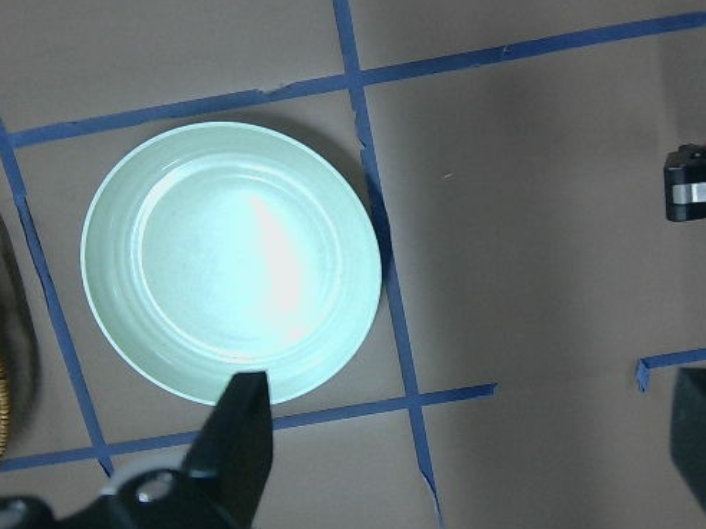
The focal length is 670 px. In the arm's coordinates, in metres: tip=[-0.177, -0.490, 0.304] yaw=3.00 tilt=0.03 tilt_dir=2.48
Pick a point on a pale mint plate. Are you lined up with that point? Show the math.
Pale mint plate: pixel (230, 248)
Going straight down, the gripper lands at: (435, 182)
Error right in the picture ≈ -0.141 m
Error up in the picture ≈ -0.043 m
Picture right, in the arm's axes = (cos(yaw), sin(yaw)) = (cos(3.00), sin(3.00)) = (-0.990, 0.141)
Picture up, in the arm's axes = (-sin(yaw), cos(yaw)) = (-0.141, -0.990)
Move = error right * picture right + error up * picture up = -0.141 * (-0.990, 0.141) + (-0.043) * (-0.141, -0.990) = (0.146, 0.023) m
New position = tip + move = (-0.177, -0.490) + (0.146, 0.023) = (-0.031, -0.467) m
Distance to move = sqrt(0.146^2 + 0.023^2) = 0.148 m
Lined up (within 0.02 m)? 0.148 >= 0.02, so no
